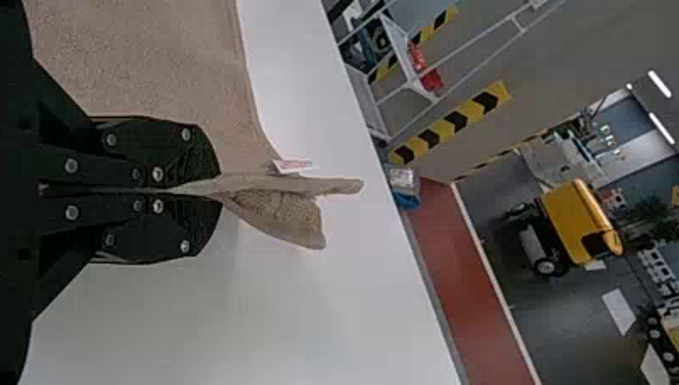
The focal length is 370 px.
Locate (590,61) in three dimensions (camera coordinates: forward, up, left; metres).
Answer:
(1.854, 0.679, -1.300)

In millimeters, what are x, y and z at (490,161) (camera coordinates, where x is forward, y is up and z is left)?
(2688, 232, -1119)

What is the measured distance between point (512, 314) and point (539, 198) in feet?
4.844

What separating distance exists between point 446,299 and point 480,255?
832 millimetres

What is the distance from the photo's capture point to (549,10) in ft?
5.446

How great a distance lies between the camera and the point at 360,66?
2.716m

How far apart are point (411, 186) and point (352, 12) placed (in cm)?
164.4

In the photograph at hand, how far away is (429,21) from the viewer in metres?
2.316

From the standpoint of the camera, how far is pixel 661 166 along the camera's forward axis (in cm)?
1027.5

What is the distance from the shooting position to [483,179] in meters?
3.818

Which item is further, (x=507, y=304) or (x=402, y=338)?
(x=507, y=304)

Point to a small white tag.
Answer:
[293,166]

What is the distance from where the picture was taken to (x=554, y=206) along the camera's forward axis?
11.605ft

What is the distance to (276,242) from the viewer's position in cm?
30.0

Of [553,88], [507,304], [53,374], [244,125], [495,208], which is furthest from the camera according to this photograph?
[495,208]

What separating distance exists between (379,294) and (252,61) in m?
0.280

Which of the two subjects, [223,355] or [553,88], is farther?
[553,88]

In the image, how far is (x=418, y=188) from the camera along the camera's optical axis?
218.9 centimetres
